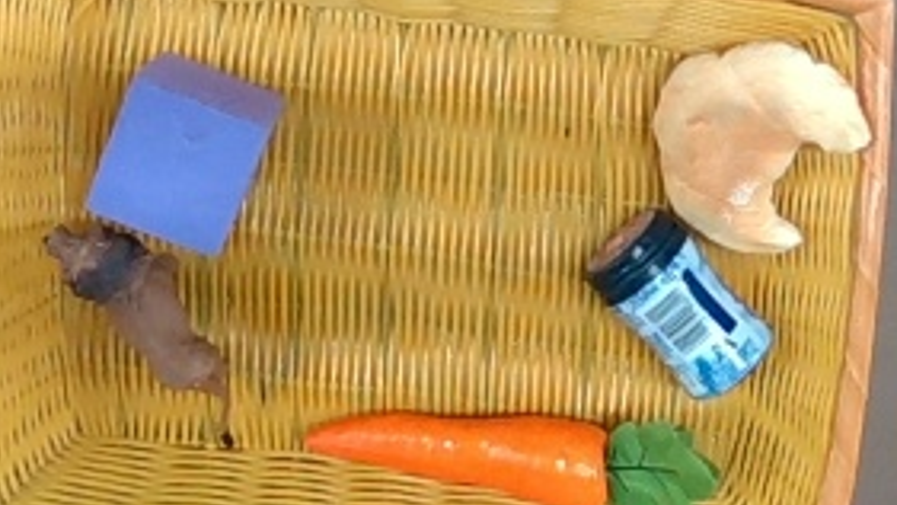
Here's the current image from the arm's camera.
the yellow basket near (x=464, y=142) depth (from camera) (mm): 572
the purple cube near (x=189, y=139) measured width (mm): 58
the purple cube near (x=189, y=139) camera range (mm): 508
